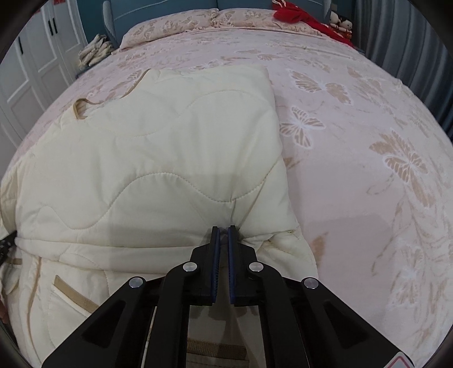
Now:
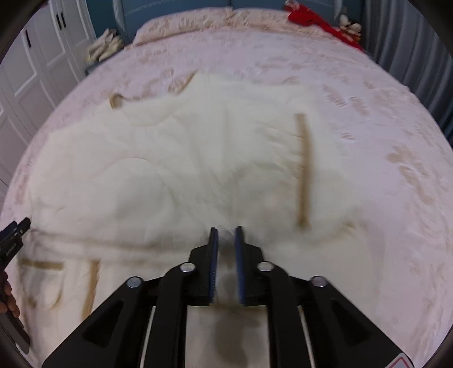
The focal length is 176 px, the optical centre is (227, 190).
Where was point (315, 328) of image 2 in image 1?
on the gripper
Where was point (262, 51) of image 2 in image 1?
[235, 46]
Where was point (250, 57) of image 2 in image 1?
[219, 52]
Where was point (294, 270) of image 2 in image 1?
hidden
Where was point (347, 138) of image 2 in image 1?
[314, 124]
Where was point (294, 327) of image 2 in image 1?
on the gripper
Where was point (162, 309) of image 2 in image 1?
on the gripper
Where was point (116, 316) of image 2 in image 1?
on the gripper
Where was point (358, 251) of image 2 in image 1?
hidden
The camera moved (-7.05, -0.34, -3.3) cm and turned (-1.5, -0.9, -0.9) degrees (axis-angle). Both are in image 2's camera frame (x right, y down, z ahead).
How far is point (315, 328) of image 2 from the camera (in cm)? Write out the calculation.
In image 1: it moves with the camera, so can't triangulate
Depth ≈ 4.5 cm
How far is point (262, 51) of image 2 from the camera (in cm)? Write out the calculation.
In image 1: (235, 46)
Lens distortion: too large to triangulate
Depth ≈ 41.4 cm
